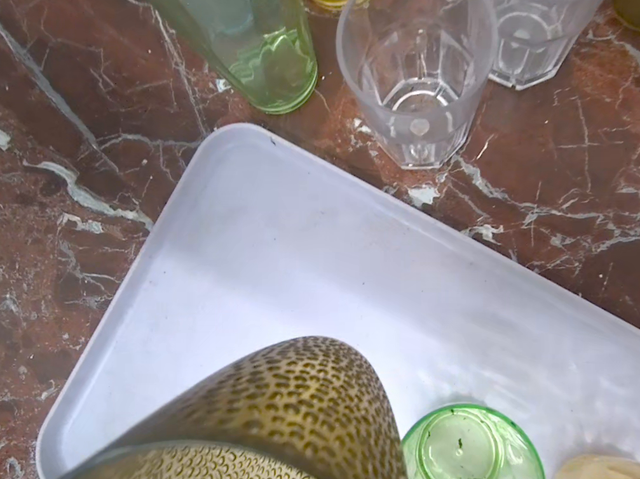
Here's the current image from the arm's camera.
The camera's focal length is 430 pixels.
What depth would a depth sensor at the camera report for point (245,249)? 32.3cm.
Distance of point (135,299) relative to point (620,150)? 35.6cm.
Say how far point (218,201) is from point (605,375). 28.9cm.
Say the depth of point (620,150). 27.1cm.
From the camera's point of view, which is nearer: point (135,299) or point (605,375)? Point (605,375).
